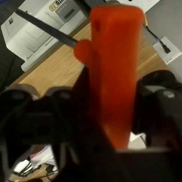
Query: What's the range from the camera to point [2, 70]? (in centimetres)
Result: Roughly 173.9 cm.
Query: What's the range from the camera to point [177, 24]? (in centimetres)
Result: Roughly 152.0 cm.
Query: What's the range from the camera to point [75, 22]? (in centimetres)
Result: Roughly 137.6 cm.
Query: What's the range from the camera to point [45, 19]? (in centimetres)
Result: Roughly 138.1 cm.
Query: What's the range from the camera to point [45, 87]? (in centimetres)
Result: Roughly 94.9 cm.
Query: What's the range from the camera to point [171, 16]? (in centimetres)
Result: Roughly 155.1 cm.
